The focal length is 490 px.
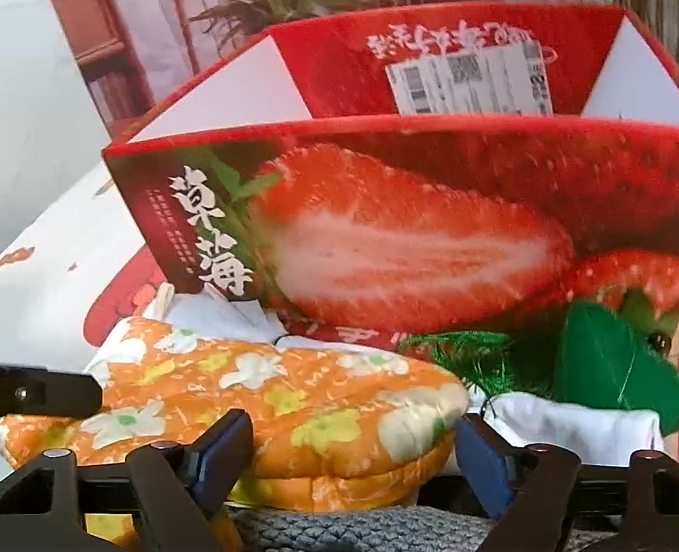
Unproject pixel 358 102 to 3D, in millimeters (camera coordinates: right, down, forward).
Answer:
(17, -158, 431)

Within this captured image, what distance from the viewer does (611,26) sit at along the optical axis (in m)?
0.303

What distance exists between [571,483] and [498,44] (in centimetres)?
36.4

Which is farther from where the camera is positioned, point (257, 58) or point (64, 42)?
point (64, 42)

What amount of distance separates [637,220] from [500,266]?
68 millimetres

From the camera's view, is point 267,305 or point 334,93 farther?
point 334,93

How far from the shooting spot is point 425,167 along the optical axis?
7.80 inches

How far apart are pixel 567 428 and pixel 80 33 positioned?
108.1cm

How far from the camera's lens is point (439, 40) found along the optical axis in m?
0.367

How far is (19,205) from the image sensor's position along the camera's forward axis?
42.68 inches

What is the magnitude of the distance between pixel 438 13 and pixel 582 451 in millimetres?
337

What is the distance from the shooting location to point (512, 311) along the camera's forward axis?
23.5 cm

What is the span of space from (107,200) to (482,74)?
0.422 metres

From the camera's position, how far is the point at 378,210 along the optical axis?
222 millimetres

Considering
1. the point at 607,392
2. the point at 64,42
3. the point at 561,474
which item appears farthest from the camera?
the point at 64,42

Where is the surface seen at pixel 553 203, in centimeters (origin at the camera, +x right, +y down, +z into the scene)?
(8.7, -3.0, 18.7)

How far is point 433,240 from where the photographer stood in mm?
223

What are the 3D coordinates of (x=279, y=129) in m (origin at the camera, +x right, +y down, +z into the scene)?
(-0.027, -0.065, 0.211)

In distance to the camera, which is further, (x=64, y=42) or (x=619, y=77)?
(x=64, y=42)

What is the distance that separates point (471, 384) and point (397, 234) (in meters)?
0.079

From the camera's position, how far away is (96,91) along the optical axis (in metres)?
0.939

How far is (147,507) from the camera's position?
6.8 centimetres

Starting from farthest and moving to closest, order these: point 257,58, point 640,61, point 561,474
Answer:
point 257,58 > point 640,61 > point 561,474
